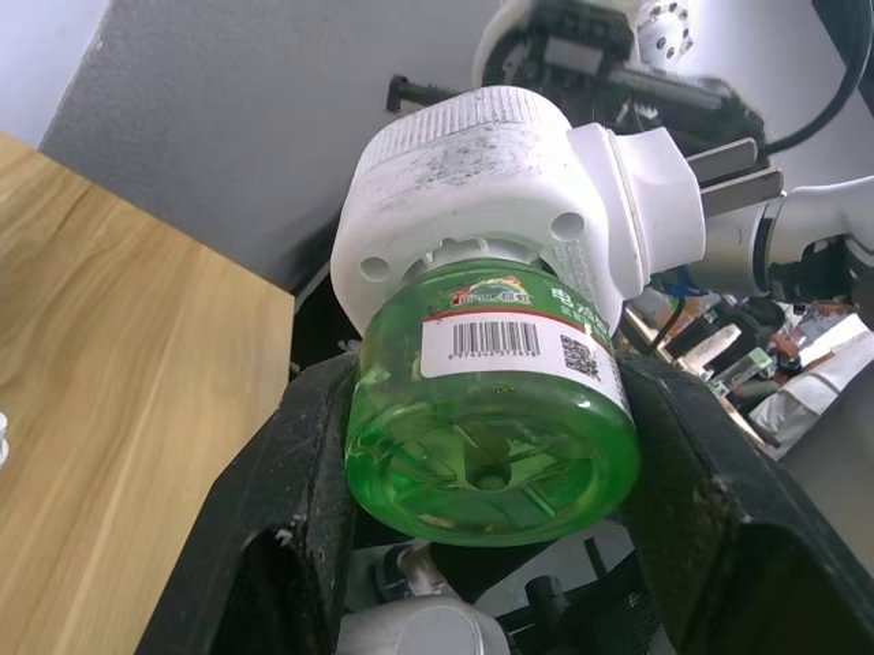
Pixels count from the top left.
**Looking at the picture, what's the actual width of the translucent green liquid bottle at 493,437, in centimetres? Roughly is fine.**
4

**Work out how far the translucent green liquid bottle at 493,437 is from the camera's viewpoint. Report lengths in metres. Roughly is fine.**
0.07

